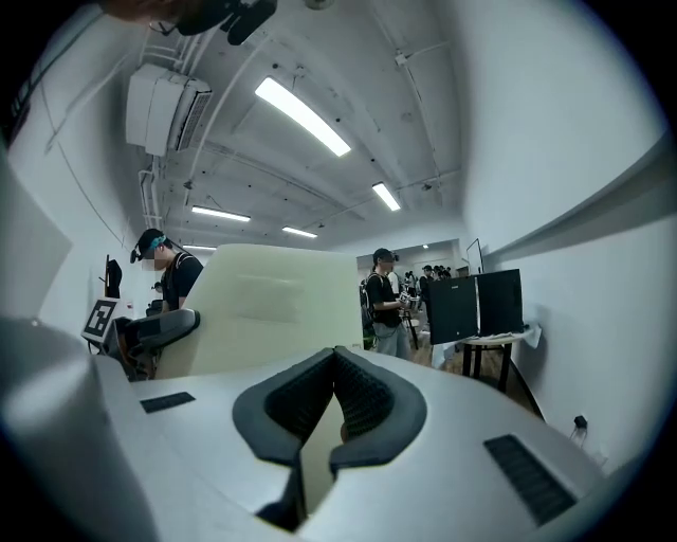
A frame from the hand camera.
Camera distance of the spot at (440, 196) in centimeters? Use a full sentence.

The distance between the lens and the spot at (440, 196) is 323 centimetres.

How far away from the viewer does the spot at (434, 160) sit in centimeters? Use a full sentence.

The camera sees the spot at (434, 160) at a depth of 195 centimetres.

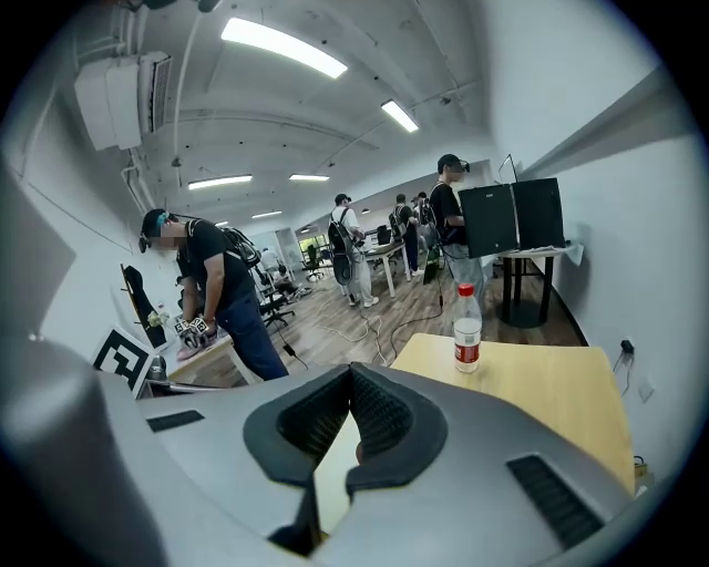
Camera distance of the spot at (357, 280) in centimeters? Use a full sentence.

The distance between the lens and the spot at (357, 280) is 238 centimetres.

How far away from the viewer does the spot at (250, 323) sit in centimeters? Use a full sentence.

The camera sees the spot at (250, 323) at a depth of 100 centimetres.

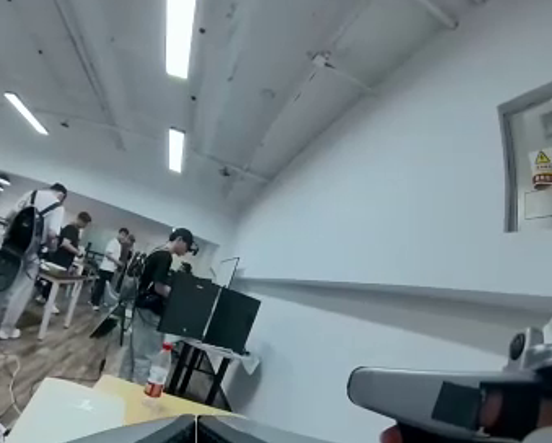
Camera distance of the spot at (407, 399) in centimeters? Use a full sentence.

The distance between the lens and the spot at (407, 399) is 11 centimetres.

How far away from the viewer does the spot at (249, 188) sit in centimeters? Use a full sentence.

The camera sees the spot at (249, 188) at a depth of 449 centimetres.

